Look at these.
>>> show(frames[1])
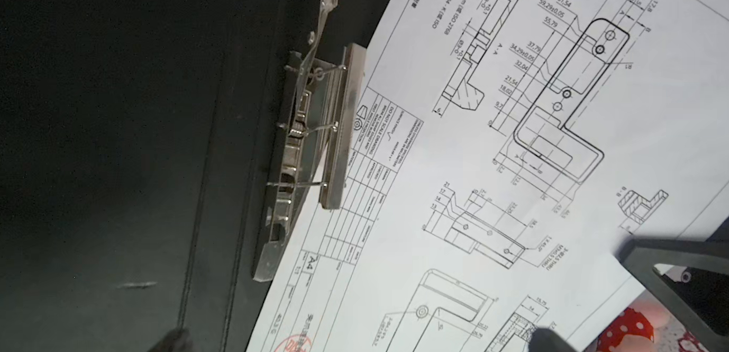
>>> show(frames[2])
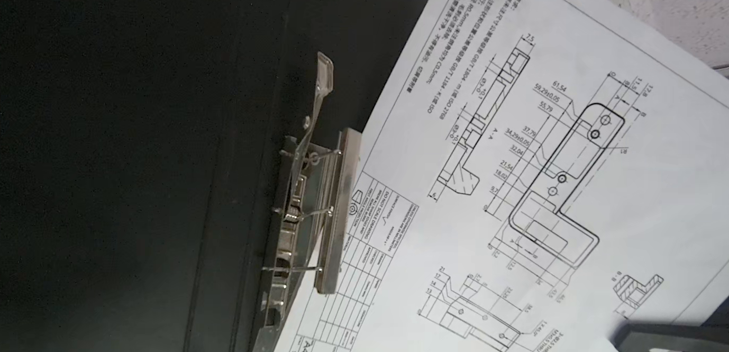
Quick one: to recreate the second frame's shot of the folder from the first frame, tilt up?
Yes.
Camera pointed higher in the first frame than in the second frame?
No.
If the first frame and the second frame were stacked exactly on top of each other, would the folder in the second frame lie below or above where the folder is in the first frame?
Below.
